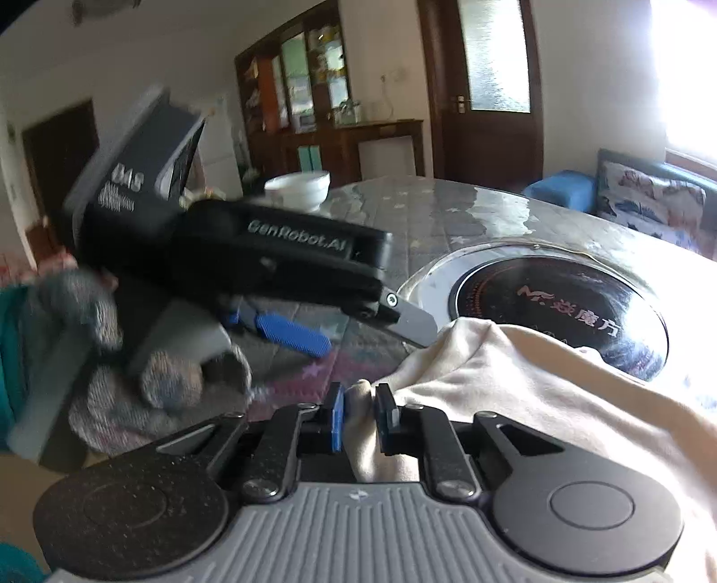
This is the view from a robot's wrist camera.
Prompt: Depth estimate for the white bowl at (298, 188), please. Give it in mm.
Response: Around 579 mm

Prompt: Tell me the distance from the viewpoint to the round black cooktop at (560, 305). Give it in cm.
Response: Around 29 cm

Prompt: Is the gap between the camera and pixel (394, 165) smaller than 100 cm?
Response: No

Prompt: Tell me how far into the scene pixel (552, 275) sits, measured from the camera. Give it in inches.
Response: Around 13 in

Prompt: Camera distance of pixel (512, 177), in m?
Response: Around 2.01 m

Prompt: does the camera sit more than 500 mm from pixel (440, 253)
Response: No

